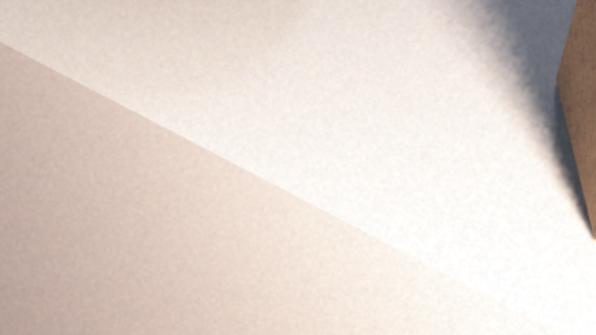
**what depth is pixel (177,108) at
Roughly is fine.**
It's 21 inches away.

**Pixel (49,30) is less than 10 inches from camera, true? (Y/N)**
N

**If I'm looking through this camera, how far away is pixel (18,8)? Roughly is fine.**
Depth: 22 inches.

**How far does pixel (126,291) lie from the point of view of this shot? Roughly is fine.**
Its depth is about 22 inches.

